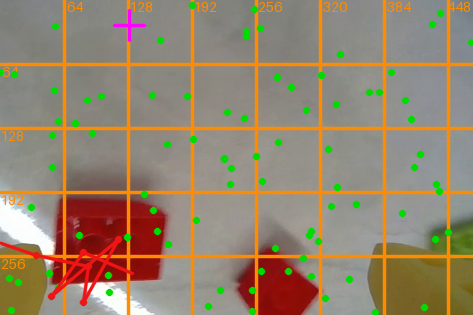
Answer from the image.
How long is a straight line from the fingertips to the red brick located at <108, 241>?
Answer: ~8.2 cm.
